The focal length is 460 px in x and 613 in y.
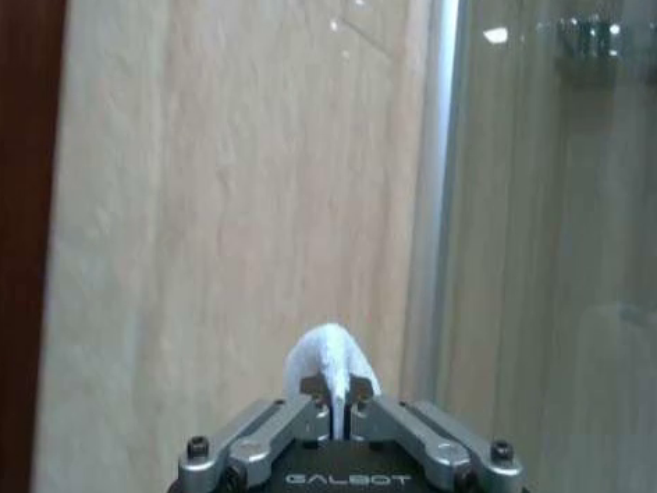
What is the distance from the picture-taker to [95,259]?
1.143 ft

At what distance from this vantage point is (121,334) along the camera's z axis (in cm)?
36.9

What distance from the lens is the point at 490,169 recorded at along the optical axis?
0.654m

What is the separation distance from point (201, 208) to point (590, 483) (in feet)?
1.683

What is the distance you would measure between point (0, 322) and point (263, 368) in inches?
9.86

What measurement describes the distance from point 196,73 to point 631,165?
1.668 ft

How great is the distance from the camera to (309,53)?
0.506 m

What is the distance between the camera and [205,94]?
410 millimetres

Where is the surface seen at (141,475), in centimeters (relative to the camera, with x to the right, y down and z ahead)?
(-16.4, 15.0, 39.1)

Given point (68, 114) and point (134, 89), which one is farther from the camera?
point (134, 89)

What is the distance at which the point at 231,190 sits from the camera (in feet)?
1.442

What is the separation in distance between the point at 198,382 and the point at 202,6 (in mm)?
260

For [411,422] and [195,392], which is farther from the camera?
[195,392]

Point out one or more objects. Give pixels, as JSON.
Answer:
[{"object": "towel", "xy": [330, 358]}]

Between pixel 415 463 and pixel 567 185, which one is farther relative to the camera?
pixel 567 185

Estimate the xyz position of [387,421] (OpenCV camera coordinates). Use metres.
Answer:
(0.020, 0.046, 0.160)

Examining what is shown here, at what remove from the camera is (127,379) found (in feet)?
1.230

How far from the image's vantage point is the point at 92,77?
33.8 cm
